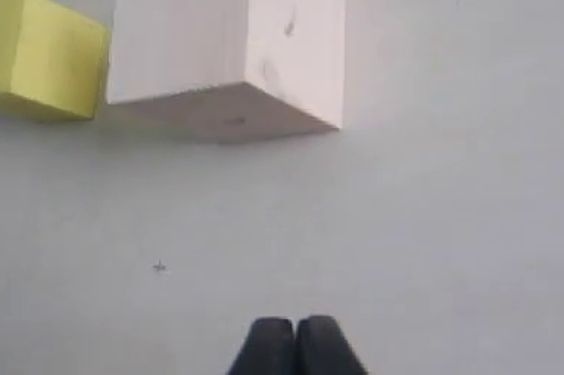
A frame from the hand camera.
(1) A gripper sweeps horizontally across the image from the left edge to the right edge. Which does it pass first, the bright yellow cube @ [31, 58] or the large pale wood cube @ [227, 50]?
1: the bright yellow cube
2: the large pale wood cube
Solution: 1
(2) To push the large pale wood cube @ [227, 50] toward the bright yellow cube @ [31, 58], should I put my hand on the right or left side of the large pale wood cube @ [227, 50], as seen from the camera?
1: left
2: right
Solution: 2
